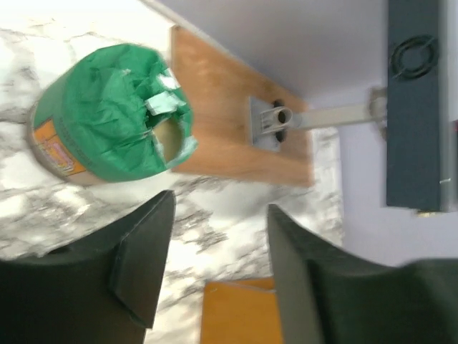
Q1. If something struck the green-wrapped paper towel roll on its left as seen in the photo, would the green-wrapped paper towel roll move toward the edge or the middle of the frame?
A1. The middle

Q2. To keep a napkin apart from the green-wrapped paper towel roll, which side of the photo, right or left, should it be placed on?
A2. Right

